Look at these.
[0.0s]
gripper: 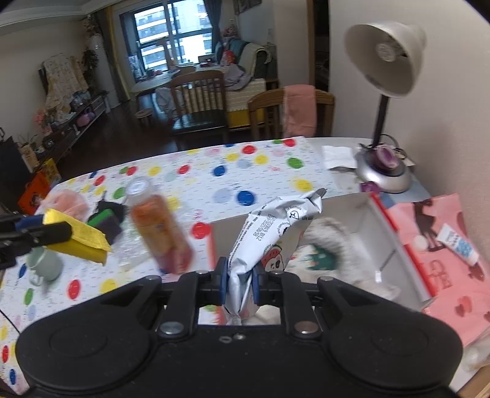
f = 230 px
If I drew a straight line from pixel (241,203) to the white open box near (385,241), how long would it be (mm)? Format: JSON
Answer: {"result_mm": 317}
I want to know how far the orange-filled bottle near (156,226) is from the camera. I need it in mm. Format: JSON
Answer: {"result_mm": 317}
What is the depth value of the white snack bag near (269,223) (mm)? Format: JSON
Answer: {"result_mm": 148}
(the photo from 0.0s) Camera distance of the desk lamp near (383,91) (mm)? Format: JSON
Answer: {"result_mm": 316}
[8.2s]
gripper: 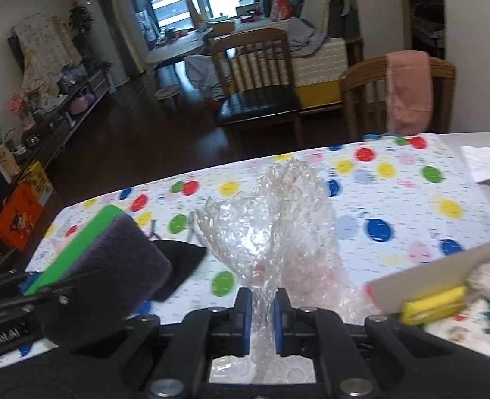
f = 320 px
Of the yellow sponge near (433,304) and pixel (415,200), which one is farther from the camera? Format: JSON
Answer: {"result": "pixel (415,200)"}
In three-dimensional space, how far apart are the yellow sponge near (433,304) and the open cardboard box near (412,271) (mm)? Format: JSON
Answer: {"result_mm": 77}
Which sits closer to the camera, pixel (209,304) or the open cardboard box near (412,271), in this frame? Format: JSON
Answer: {"result": "open cardboard box near (412,271)"}
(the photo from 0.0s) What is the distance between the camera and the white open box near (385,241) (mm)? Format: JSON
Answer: {"result_mm": 321}
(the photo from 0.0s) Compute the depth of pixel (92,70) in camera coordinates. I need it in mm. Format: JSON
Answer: {"result_mm": 3189}
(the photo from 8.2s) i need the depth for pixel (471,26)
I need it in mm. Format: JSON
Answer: {"result_mm": 719}
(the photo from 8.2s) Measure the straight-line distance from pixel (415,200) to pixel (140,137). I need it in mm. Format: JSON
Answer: {"result_mm": 2747}
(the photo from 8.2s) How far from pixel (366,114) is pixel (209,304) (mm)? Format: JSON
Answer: {"result_mm": 902}
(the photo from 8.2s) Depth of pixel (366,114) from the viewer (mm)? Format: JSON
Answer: {"result_mm": 1071}
